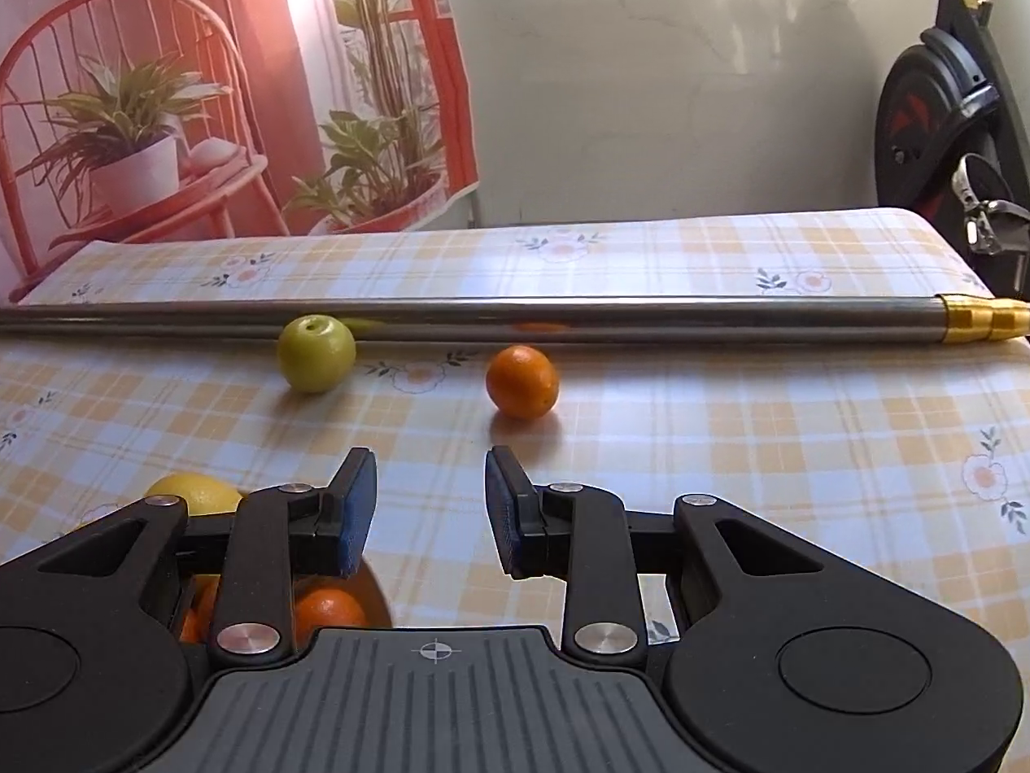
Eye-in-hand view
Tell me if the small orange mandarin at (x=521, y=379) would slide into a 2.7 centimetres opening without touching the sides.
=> nope
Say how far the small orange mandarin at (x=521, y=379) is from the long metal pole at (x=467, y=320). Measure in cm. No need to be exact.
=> 7 centimetres
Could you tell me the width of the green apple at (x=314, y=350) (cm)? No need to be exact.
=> 5 centimetres, roughly.
